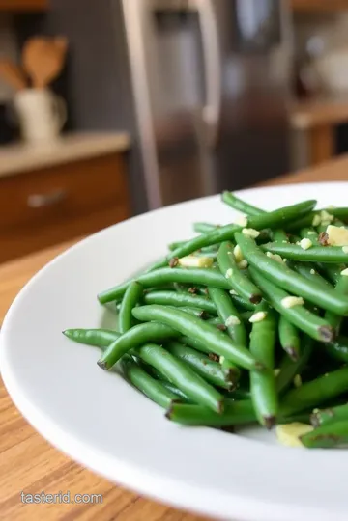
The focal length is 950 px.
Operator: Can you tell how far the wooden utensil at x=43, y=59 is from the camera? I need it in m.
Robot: 1.98
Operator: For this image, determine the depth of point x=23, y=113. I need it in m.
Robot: 2.06
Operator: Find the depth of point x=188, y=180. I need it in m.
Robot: 2.10
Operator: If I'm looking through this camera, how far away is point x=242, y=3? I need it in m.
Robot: 2.14
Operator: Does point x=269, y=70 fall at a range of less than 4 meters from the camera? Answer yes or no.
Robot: Yes
